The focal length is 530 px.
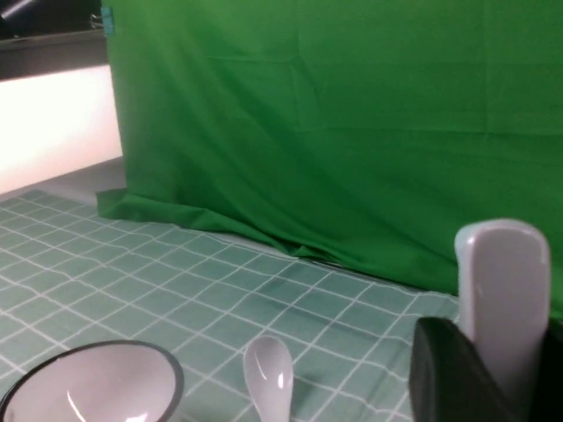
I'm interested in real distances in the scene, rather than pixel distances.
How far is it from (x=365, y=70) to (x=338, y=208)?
151 mm

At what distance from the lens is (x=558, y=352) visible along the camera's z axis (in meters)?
0.105

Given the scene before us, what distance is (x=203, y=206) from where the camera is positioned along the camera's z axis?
70.6 cm

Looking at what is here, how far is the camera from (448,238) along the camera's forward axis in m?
0.512

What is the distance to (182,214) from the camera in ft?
2.307

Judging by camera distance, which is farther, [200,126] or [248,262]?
[200,126]

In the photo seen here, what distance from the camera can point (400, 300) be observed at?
51.0cm

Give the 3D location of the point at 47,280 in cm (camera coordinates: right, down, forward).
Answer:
(-25.8, 7.7, 59.1)

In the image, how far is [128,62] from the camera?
0.707 m

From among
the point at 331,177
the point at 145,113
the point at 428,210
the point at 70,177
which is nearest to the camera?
the point at 428,210

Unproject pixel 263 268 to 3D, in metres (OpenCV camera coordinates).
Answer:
(-0.020, 0.064, 0.587)

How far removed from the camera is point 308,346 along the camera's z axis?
0.453 m

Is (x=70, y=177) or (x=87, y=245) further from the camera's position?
(x=70, y=177)

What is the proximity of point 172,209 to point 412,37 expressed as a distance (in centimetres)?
38.4

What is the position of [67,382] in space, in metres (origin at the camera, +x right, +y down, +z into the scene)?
(-0.147, 0.119, 0.369)

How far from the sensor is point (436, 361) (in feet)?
0.312

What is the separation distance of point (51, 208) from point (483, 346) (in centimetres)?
79.2

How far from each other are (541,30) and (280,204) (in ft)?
1.065

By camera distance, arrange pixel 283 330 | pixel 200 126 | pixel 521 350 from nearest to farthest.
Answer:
1. pixel 521 350
2. pixel 283 330
3. pixel 200 126

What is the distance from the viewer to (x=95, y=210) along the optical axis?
786 mm

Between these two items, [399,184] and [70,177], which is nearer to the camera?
[399,184]

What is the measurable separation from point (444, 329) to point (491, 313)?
0.036 feet

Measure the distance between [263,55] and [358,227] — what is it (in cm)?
21.1
